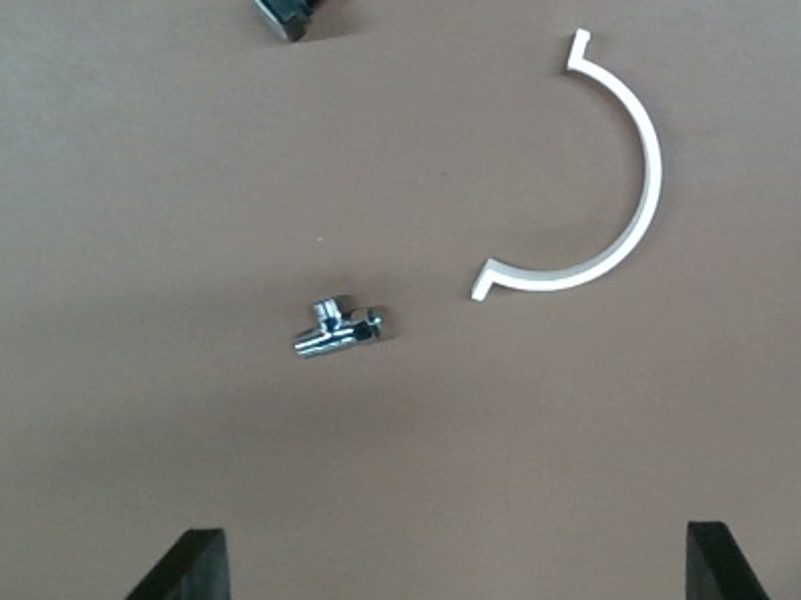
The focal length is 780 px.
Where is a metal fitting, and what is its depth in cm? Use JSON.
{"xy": [336, 332], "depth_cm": 54.4}
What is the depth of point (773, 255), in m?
0.546
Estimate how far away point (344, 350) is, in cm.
56.3
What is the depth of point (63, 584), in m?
0.599
